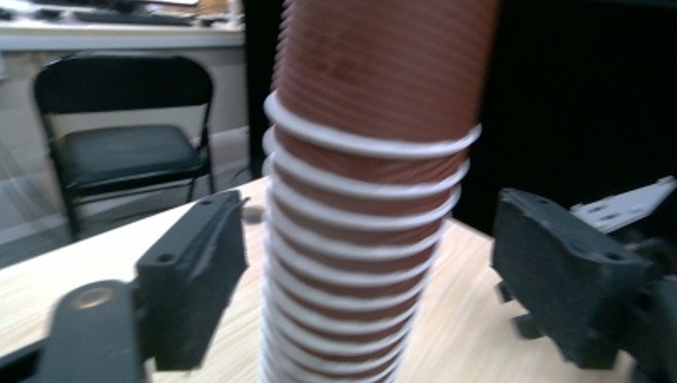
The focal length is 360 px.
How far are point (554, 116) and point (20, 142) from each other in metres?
1.726

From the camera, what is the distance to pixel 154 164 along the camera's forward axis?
1116 millimetres

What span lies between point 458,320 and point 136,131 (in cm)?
127.7

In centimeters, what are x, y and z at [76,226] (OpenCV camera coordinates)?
(-78.6, 10.5, 107.1)

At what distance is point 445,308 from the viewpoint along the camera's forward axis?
445 millimetres

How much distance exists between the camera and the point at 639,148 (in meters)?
0.907

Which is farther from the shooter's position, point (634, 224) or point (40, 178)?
point (40, 178)

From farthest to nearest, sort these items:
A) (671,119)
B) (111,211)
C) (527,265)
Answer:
(111,211), (671,119), (527,265)

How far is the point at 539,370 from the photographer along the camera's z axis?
1.262 ft

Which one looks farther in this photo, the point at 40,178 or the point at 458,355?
the point at 40,178

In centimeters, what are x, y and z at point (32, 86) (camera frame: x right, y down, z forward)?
(-72.0, -24.8, 83.8)

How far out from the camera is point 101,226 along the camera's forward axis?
1.456m

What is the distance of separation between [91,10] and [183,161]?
847 millimetres

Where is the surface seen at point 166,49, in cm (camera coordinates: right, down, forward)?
(-70.2, -57.9, 146.0)

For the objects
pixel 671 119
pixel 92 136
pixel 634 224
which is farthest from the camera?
pixel 92 136

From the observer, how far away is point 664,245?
31.6 cm

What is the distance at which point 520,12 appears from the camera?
983mm

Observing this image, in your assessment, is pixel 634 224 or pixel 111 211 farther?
pixel 111 211

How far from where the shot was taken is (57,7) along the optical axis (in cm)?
138.6

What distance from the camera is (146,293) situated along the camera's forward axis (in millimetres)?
66

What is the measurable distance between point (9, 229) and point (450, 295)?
63.31 inches

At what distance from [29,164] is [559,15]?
69.39 inches

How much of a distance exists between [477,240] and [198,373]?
44.3 cm
